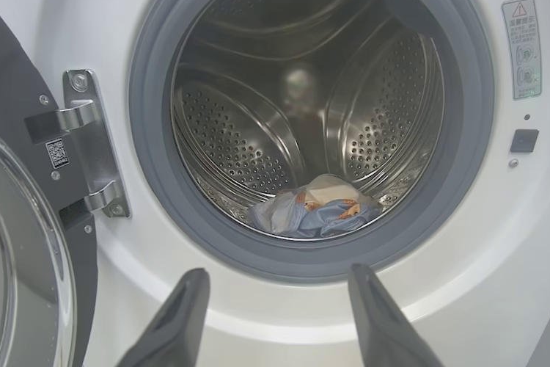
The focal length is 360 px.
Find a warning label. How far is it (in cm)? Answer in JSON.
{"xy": [521, 24], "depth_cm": 28.3}
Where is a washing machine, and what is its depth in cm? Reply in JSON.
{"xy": [78, 101], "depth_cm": 30.5}
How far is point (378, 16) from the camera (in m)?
0.565
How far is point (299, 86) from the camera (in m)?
0.624
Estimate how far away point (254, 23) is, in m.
0.574
